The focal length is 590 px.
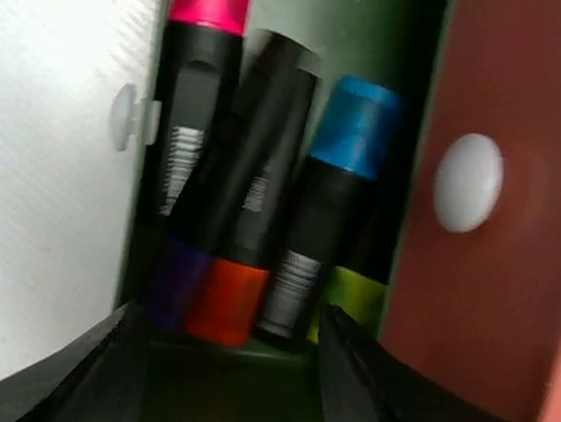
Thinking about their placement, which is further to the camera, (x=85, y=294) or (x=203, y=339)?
(x=85, y=294)

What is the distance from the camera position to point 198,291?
0.214 m

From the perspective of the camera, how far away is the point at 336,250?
0.747ft

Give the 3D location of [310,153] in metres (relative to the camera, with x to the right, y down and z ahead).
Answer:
(0.011, -0.021, 0.226)

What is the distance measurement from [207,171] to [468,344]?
4.37 inches

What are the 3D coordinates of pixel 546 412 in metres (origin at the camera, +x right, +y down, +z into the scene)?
(0.046, 0.035, 0.102)

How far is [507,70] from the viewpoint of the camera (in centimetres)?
13.0

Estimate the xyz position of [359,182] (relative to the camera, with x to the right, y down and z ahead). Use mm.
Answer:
(29, -10, 223)

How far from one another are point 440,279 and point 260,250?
90 mm

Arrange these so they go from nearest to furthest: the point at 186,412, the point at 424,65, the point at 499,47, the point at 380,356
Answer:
the point at 380,356 < the point at 499,47 < the point at 186,412 < the point at 424,65

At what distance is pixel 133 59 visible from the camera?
0.948 feet

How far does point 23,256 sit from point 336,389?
0.725 feet

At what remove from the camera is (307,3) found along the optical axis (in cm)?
22.5

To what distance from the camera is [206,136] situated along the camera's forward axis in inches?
8.21

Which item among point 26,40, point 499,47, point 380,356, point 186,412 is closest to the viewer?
point 380,356

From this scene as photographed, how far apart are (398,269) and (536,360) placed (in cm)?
6.4

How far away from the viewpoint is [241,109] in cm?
21.0

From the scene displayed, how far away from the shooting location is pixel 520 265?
4.51 inches

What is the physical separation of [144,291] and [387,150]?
10.4 centimetres

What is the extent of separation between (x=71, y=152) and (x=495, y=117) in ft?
0.712

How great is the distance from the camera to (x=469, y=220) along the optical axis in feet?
0.413

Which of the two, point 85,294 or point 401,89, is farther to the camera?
point 85,294

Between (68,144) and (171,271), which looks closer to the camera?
(171,271)
